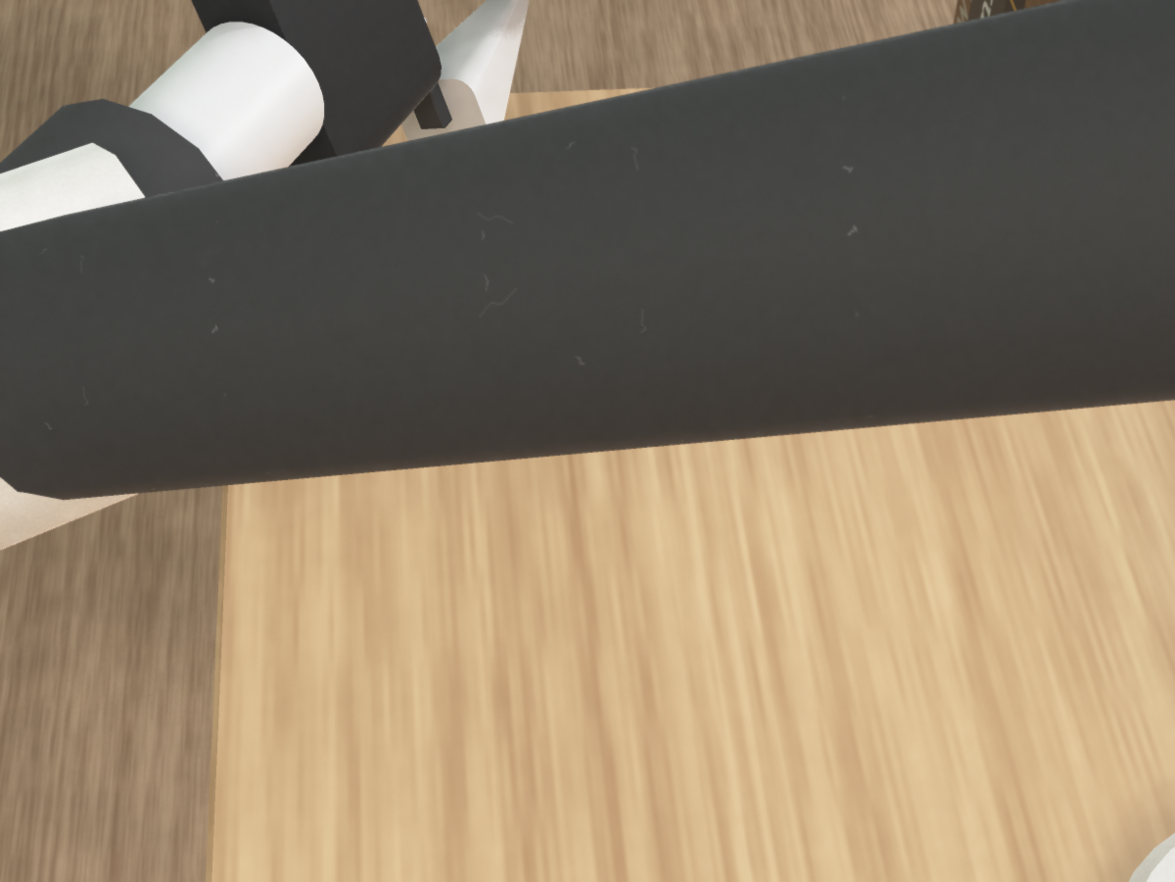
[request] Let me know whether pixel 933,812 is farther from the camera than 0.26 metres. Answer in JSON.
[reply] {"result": true}
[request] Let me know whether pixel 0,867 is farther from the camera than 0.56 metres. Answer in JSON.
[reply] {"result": true}
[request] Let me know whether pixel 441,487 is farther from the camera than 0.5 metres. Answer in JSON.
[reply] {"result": true}
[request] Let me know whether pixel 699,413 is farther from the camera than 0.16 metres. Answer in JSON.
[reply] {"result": true}
